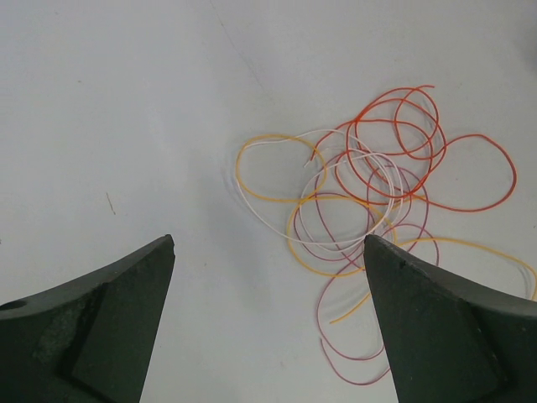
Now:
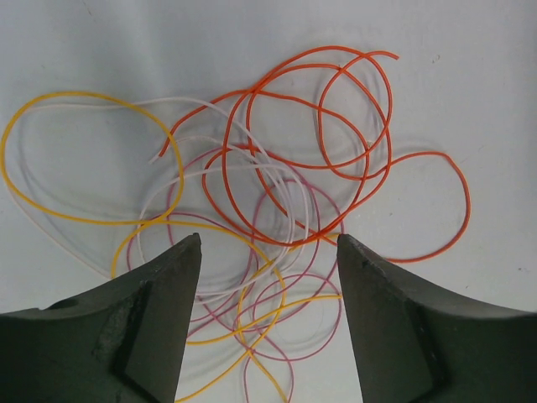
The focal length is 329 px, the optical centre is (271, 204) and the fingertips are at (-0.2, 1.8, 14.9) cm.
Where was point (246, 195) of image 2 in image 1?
[361, 177]
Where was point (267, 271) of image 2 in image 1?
[378, 224]
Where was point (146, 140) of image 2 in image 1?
[301, 154]
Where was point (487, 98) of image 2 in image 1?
[500, 98]
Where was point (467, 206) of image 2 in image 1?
[512, 168]
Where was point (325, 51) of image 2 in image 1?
[392, 92]
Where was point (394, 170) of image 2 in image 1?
[450, 149]
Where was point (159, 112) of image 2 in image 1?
[308, 138]
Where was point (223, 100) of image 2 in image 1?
[341, 127]
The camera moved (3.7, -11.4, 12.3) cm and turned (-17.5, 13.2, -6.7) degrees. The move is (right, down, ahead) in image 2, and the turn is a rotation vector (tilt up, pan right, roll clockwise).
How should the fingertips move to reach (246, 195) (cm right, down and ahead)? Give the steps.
Match in image 1: (361, 177)
Lens distortion: small
With the camera's turn undone = (361, 177) rotated by (17.5, -13.2, 6.7) degrees = (295, 80)
Parallax in y = 80 − 195 = -115 px
Pixels from centre = 80 − 204 = -124 px
Depth = (focal length × move down − pixels from centre × move ahead) / parallax = (329 × (-11.4) − (-124) × 12.3) / (-115) = (-3750.6 − (-1525.2)) / (-115) = -2225.4 / (-115) = 19.4 cm
Right of the camera = (x − centre x) × depth / focal length = (246 − 271) × 19.4 / 329 = -1.5 cm
Down from the camera = (y − centre y) × depth / focal length = (195 − 204) × 19.4 / 329 = -0.5 cm
From the fingertips = (right, down, depth) − fingertips = (-1.5, -0.5, 19.4) − (-0.2, 1.8, 14.9) = (-1.3, -2.3, 4.5) cm
If I closed now, would that point be between the fingertips? no
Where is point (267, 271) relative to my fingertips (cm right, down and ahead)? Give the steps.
Match in image 1: (378, 224)
Lens distortion: small
With the camera's turn undone = (378, 224) rotated by (17.5, -13.2, 6.7) degrees = (303, 131)
Parallax in y = 131 − 271 = -140 px
Pixels from centre = 131 − 204 = -73 px
Depth = (focal length × move down − pixels from centre × move ahead) / parallax = (329 × (-11.4) − (-73) × 12.3) / (-140) = (-3750.6 − (-897.9)) / (-140) = -2852.7 / (-140) = 20.4 cm
Right of the camera = (x − centre x) × depth / focal length = (267 − 271) × 20.4 / 329 = -0.2 cm
Down from the camera = (y − centre y) × depth / focal length = (271 − 204) × 20.4 / 329 = 4.2 cm
From the fingertips = (right, down, depth) − fingertips = (-0.2, 4.2, 20.4) − (-0.2, 1.8, 14.9) = (0.0, 2.4, 5.5) cm
If I closed now, would that point be between the fingertips? no
